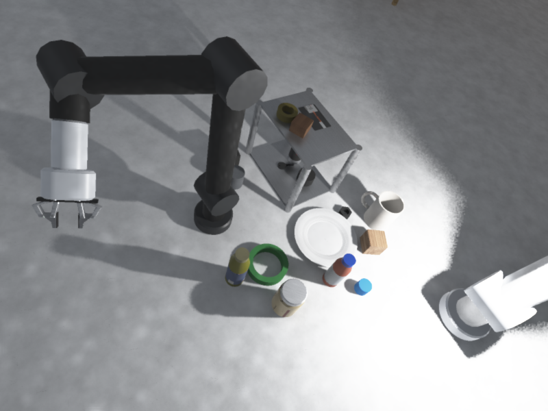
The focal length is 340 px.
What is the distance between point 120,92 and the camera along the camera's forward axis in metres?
0.538

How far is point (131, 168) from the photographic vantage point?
3.033ft

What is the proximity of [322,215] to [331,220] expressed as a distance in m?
0.027

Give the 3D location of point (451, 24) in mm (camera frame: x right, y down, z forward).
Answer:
(951, -969, 1832)

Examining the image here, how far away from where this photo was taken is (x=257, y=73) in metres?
0.498

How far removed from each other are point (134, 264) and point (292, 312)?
379 millimetres

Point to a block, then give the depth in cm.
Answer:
(301, 125), 82.6 cm

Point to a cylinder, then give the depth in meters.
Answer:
(238, 177), 0.921 meters

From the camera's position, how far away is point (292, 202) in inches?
35.91

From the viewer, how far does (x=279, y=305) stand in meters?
0.753

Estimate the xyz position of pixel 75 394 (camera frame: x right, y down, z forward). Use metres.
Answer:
(-0.369, 0.351, 0.637)

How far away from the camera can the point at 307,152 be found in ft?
2.710

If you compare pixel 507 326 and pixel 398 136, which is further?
pixel 398 136

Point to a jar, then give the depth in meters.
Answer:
(289, 297), 0.724 meters

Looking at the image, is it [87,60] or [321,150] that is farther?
[321,150]

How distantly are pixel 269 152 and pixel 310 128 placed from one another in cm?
21.2

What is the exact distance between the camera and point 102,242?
0.800m

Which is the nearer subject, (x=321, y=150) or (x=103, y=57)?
(x=103, y=57)

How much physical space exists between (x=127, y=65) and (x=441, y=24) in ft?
6.082

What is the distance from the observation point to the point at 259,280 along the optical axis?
81.1 centimetres
